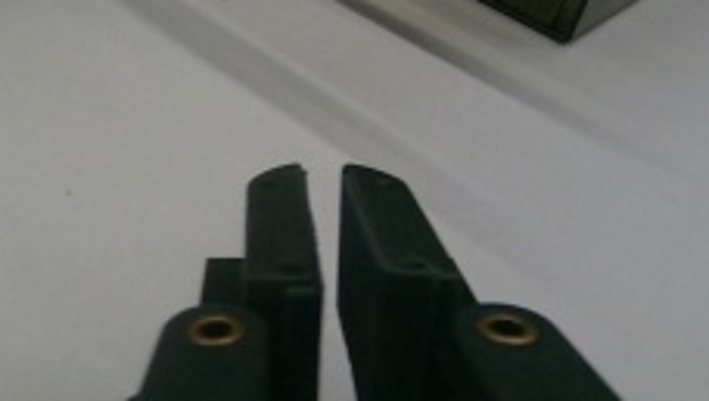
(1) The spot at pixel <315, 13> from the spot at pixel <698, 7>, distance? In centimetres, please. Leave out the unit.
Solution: 18.1
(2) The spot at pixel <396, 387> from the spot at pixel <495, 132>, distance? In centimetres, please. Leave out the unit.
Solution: 16.4
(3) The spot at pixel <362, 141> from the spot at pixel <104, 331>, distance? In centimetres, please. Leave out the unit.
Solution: 10.0
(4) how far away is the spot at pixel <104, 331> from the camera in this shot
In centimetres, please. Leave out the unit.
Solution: 14.9
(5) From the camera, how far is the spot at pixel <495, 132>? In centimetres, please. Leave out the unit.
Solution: 22.9
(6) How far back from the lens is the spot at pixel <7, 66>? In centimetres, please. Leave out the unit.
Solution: 20.9
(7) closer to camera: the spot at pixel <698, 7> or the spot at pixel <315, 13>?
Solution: spot at pixel <315, 13>
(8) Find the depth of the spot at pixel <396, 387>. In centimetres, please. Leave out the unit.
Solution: 7.6
